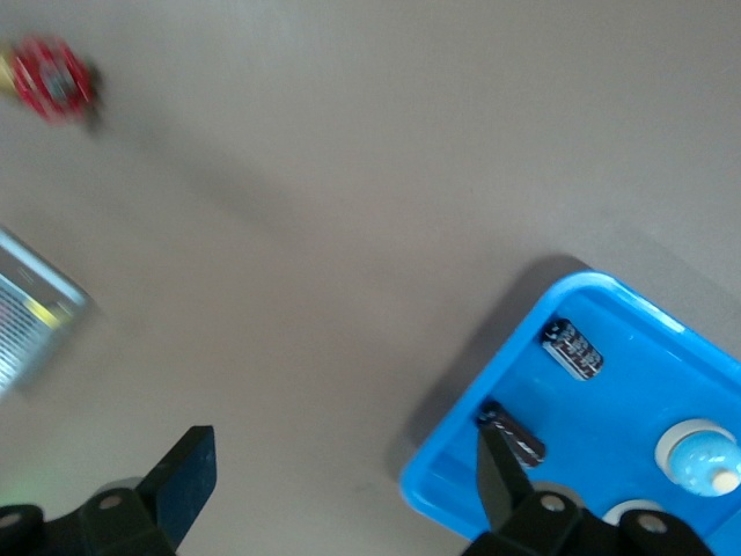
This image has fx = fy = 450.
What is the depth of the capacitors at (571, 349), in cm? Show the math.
Physical span ~ 2.8 cm
Edges: (558, 363), (584, 337)
Apparent span = sqrt((584 - 558)**2 + (363 - 337)**2) = 37 px
Distance = focal length * physical span / apparent span = 450 * 2.8 / 37 = 34.1 cm
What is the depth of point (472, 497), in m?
0.431
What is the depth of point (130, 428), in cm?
42.2
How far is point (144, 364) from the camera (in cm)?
40.2
